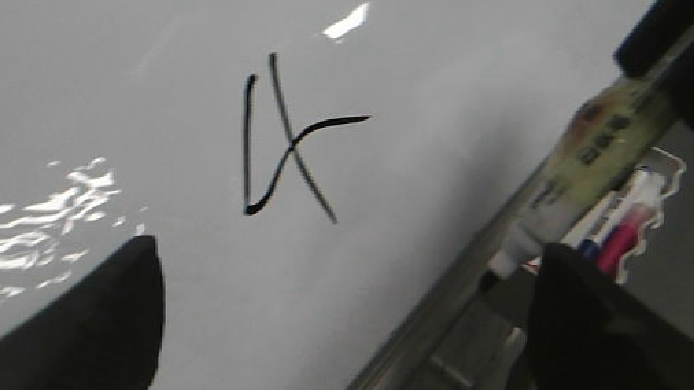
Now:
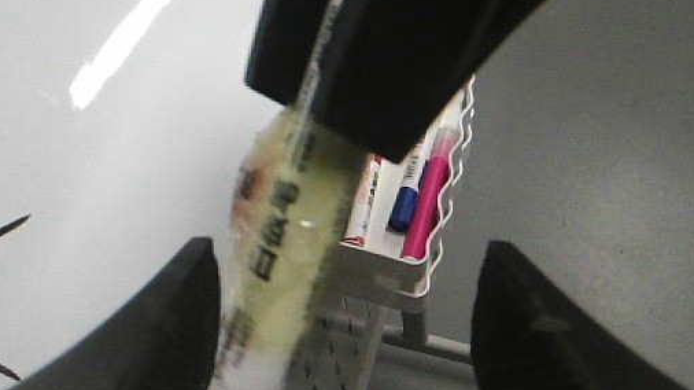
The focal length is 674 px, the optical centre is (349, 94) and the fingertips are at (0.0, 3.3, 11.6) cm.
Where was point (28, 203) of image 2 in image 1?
[376, 109]
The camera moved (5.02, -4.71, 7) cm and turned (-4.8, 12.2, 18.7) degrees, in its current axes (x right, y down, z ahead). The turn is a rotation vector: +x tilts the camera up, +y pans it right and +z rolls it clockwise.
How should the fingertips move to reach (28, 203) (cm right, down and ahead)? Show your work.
Same point in image 1: (376, 109)
Lens distortion: small
Corrected for the turn = (376, 109) rotated by (4.8, -12.2, -18.7) degrees = (228, 67)
Disparity in x = 228 - 28 = 200 px
Pixels from centre = 228 - 349 = -121 px
Depth = (focal length × move right - pixels from centre × move ahead) / disparity = (674 × 5.02 - (-121) × 7) / 200 = (3383.48 - (-847)) / 200 = 4230.48 / 200 = 21.2 cm
Right of the camera ≈ -9.9 cm
Down from the camera ≈ 3.4 cm
Offset = (right, down, depth) - fingertips = (-9.9, 3.4, 21.2) - (0.0, 3.3, 11.6) = (-9.9, 0.1, 9.6) cm
Between the fingers? no
